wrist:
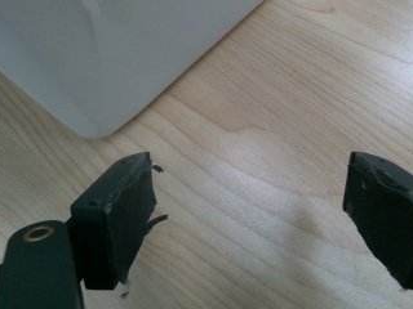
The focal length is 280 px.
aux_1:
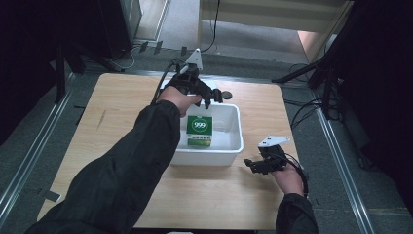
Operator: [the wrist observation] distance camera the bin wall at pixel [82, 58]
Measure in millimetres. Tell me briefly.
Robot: Somewhere near 93 millimeters.
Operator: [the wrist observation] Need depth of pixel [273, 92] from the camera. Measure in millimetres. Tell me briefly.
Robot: Somewhere near 147 millimeters.
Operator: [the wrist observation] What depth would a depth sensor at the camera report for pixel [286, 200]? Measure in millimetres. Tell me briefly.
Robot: The camera is 126 millimeters from pixel [286, 200].
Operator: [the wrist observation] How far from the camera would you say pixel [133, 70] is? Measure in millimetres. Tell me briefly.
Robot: Around 114 millimeters.
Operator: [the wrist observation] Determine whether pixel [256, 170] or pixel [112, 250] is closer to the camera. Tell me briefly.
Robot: pixel [112, 250]
